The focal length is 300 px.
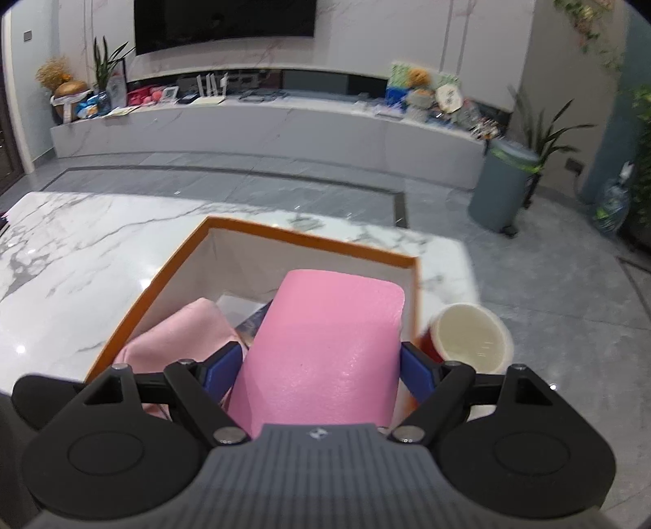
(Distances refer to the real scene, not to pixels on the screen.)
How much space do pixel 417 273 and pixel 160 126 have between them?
193.1 cm

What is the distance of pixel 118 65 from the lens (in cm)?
144.1

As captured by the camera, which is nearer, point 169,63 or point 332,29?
point 332,29

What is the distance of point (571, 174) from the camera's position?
1.485 metres

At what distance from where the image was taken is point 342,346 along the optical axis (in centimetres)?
11.9

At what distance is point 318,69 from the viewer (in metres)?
1.447

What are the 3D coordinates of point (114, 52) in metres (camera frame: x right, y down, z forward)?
(-1.476, -1.584, 1.333)

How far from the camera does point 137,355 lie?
189 mm

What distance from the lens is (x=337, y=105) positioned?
1.485 metres

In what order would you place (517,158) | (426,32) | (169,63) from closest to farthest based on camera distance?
(517,158)
(426,32)
(169,63)

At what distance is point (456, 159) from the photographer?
4.643 feet

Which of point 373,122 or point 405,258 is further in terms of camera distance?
point 373,122

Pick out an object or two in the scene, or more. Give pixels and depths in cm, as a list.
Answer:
- white marble table [81, 252]: 40.5 cm
- grey bin [501, 187]: 111.3 cm
- orange-rimmed box [309, 240]: 28.2 cm
- long low cabinet [265, 130]: 150.8 cm
- bright pink flat case [326, 342]: 12.1 cm

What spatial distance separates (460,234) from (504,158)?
0.391m

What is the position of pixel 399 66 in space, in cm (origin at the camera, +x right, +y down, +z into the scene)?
(42.5, -112.9, 132.9)

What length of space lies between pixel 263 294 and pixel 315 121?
1.358 meters

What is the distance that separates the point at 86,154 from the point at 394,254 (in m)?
2.603

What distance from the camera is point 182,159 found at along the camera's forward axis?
5.230 feet
